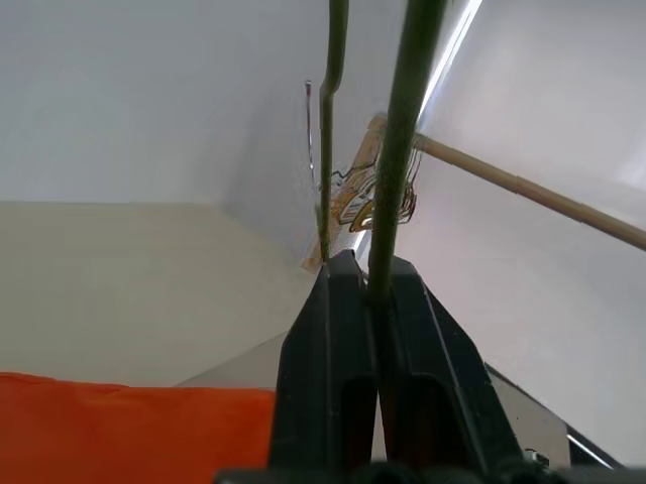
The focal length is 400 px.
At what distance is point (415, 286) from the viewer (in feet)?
0.24

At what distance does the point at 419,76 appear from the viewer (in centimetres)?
5.9

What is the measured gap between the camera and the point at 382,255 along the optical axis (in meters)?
0.07

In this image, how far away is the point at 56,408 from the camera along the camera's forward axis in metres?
0.28

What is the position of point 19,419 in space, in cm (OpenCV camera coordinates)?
(-20.6, 12.1, 26.6)

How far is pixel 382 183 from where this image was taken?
0.218 ft

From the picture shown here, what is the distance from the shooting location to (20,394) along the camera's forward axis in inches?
11.13

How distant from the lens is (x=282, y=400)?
0.202 feet

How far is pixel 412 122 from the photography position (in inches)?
2.42

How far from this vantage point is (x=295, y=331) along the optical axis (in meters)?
0.07
